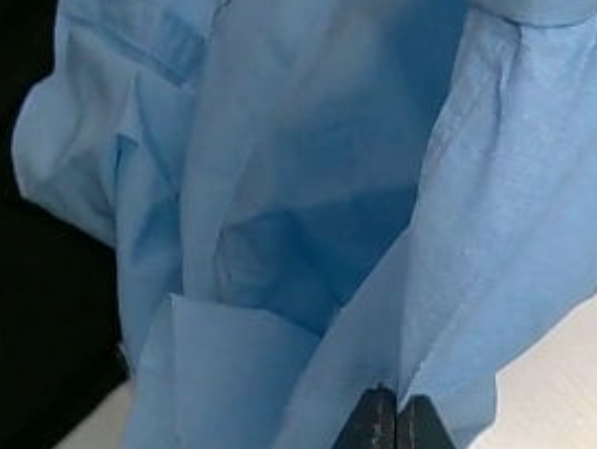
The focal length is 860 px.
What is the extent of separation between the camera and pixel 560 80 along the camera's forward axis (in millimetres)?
139

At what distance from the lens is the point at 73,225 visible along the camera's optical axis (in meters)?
0.463

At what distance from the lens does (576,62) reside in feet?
0.458

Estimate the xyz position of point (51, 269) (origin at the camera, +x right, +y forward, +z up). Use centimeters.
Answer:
(-12.3, 45.2, -2.4)

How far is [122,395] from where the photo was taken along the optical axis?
444mm

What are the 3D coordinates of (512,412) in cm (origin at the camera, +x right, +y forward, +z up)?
(11.3, 44.1, -10.0)

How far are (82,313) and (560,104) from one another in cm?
34.6

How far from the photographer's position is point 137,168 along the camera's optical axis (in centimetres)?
43.2

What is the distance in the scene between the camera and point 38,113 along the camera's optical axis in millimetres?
478

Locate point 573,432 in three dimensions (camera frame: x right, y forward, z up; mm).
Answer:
(146, 436, -110)

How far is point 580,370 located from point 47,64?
338 millimetres

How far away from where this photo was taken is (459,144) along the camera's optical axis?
0.140 meters

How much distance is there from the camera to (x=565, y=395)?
0.444 metres

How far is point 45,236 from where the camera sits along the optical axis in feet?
1.506
